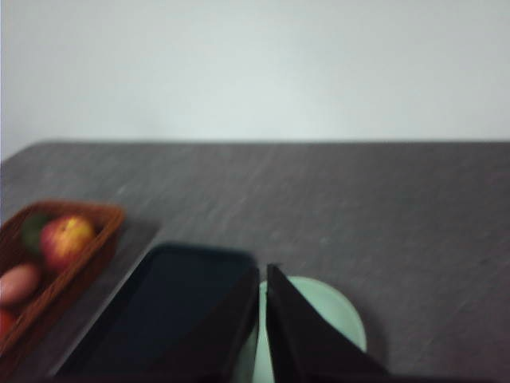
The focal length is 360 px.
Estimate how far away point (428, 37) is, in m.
0.565
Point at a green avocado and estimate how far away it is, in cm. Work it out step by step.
Location: (33, 225)
Edges: (28, 249), (39, 213)
Size in pixels = sqrt((39 - 28)^2 + (249 - 213)^2) = 38 px
Actual size: about 5.6 cm
Depth = focal length * actual size / size in pixels = 360 * 5.6 / 38 = 53.1 cm
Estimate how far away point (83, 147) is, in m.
0.898
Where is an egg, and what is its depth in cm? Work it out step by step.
Location: (20, 281)
Edges: (10, 269), (25, 299)
Size in pixels = sqrt((25 - 10)^2 + (299 - 269)^2) = 34 px
Actual size: about 4.5 cm
Depth = focal length * actual size / size in pixels = 360 * 4.5 / 34 = 47.6 cm
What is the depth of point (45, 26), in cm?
76.4
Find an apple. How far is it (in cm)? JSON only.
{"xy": [66, 234], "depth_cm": 47.3}
